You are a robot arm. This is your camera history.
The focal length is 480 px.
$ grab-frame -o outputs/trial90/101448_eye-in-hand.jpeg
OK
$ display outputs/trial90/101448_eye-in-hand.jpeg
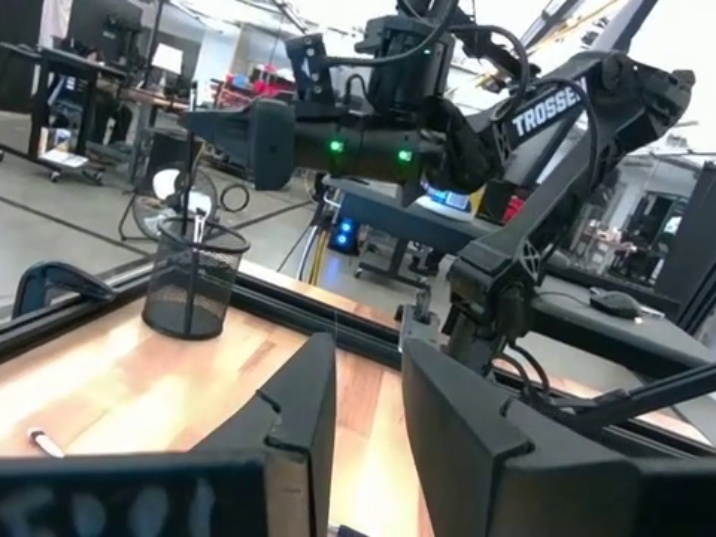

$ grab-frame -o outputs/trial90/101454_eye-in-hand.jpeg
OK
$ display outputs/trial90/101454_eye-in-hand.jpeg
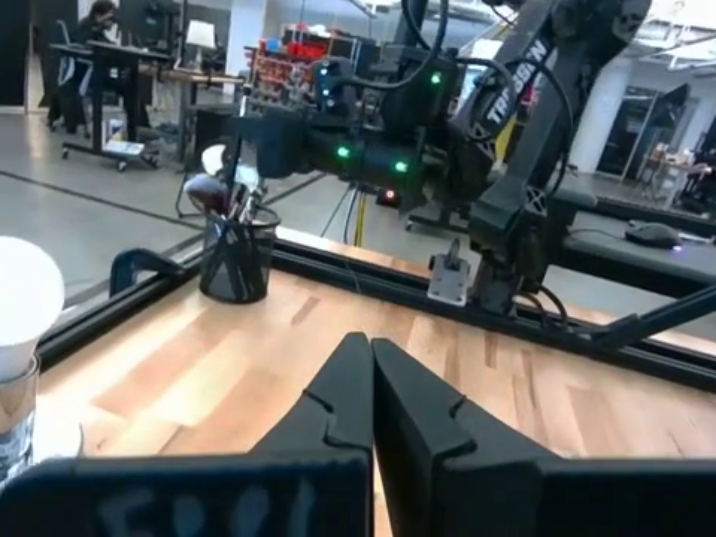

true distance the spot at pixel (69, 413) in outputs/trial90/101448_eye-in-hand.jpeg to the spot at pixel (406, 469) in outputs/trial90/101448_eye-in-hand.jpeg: 25 cm
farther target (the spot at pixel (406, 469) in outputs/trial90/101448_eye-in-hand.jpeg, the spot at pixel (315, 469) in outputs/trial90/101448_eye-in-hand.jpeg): The spot at pixel (406, 469) in outputs/trial90/101448_eye-in-hand.jpeg
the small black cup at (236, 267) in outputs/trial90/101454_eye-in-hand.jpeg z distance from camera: 55 cm
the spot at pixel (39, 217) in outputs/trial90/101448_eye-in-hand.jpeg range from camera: 287 cm
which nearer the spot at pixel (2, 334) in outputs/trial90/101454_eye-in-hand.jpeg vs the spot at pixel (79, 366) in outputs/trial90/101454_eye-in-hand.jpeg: The spot at pixel (2, 334) in outputs/trial90/101454_eye-in-hand.jpeg
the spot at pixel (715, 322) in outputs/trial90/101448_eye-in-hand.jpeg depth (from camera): 363 cm
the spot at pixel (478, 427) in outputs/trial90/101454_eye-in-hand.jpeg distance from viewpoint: 7 cm
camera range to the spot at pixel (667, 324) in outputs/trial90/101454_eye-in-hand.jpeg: 57 cm
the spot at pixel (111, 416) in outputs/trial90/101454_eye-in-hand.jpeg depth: 35 cm
